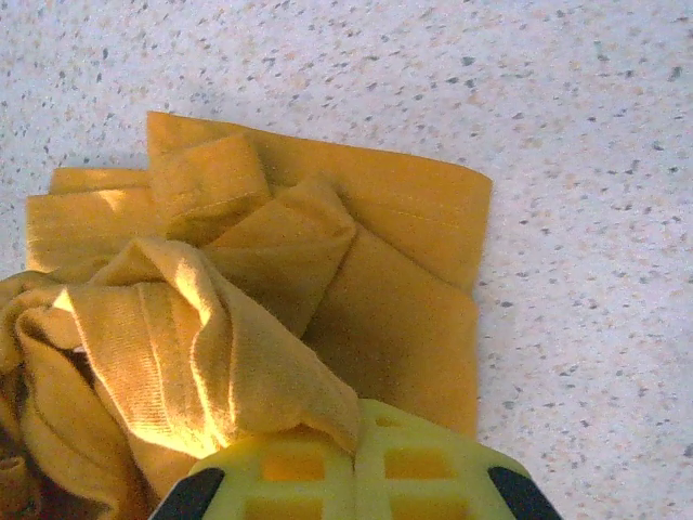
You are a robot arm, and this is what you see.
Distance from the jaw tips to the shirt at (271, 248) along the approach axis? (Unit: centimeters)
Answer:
around 7.3 centimeters
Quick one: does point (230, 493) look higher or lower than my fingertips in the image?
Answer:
lower
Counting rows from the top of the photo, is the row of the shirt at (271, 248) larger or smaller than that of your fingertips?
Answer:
smaller
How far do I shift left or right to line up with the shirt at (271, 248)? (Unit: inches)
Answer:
1.2 inches left
